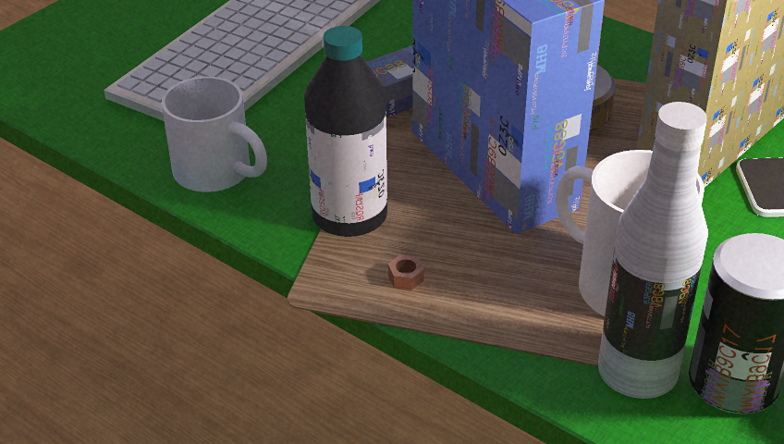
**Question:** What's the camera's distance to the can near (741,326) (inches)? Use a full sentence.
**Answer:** Looking through the camera, the can near (741,326) is about 32.7 in away.

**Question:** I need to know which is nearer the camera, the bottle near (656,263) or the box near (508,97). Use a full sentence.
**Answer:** For the bottle near (656,263) versus the box near (508,97), closer to the camera is the bottle.

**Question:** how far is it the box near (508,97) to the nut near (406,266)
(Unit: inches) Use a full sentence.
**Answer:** The Euclidean distance from the box near (508,97) to the nut near (406,266) measures 6.3 in.

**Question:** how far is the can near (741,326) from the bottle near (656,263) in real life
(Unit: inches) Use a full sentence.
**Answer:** Between the bottle near (656,263) and the can near (741,326), the distance is 3.1 in.

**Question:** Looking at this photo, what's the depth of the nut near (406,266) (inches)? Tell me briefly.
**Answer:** The nut near (406,266) is at a depth of 39.4 in.

